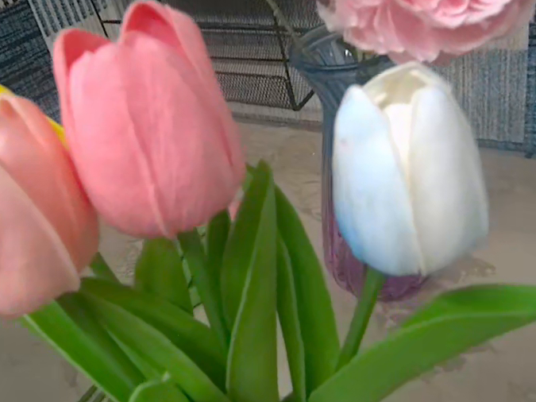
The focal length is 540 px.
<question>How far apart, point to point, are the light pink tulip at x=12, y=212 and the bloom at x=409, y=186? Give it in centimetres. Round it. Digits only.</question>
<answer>8</answer>
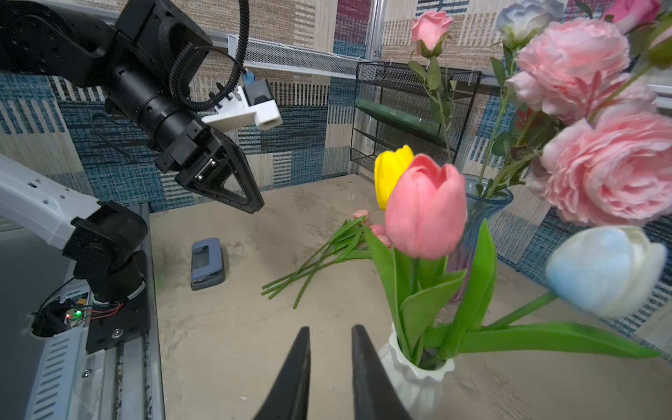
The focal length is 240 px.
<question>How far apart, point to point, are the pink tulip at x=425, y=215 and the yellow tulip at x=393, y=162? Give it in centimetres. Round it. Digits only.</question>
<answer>7</answer>
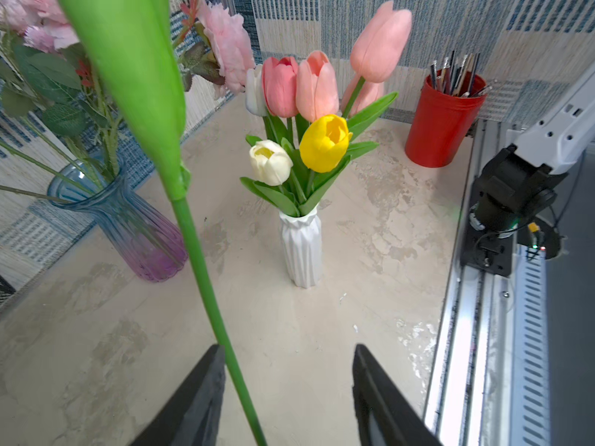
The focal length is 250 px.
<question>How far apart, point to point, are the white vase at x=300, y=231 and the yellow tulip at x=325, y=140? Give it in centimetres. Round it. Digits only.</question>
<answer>16</answer>
